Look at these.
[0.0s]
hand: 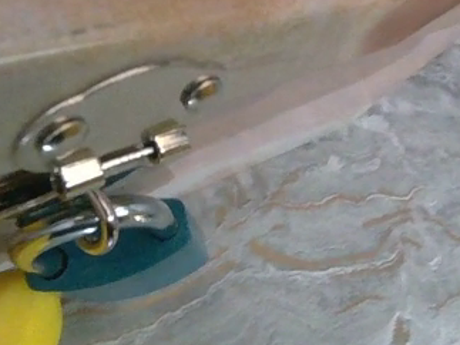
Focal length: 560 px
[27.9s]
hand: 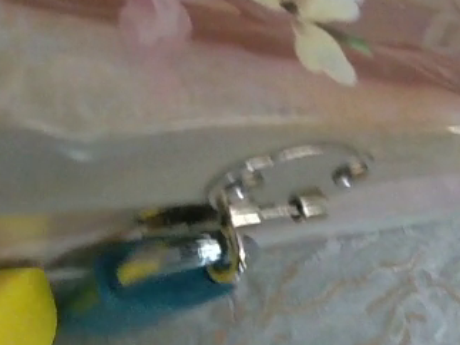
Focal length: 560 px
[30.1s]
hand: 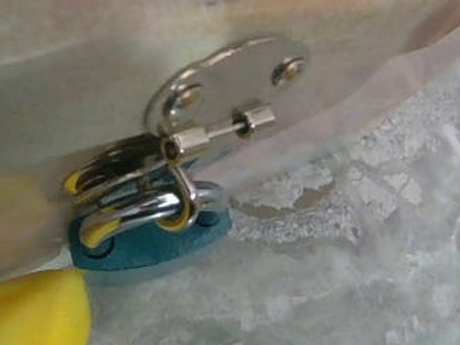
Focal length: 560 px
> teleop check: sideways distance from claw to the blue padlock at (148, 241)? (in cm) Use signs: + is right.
-2.8
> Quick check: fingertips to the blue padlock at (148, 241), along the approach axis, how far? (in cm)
0.6
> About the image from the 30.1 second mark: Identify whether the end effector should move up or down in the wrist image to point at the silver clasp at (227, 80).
up
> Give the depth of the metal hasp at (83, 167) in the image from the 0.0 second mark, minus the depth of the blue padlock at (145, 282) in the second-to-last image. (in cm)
-2.6
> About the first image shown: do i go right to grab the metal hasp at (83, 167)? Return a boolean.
false
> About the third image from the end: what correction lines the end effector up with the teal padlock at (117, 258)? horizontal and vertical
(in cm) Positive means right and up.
(-2.9, 1.3)
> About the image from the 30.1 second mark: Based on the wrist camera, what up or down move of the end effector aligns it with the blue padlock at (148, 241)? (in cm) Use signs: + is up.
0.7
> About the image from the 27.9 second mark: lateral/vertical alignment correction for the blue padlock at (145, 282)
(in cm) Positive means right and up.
(-2.6, 0.5)
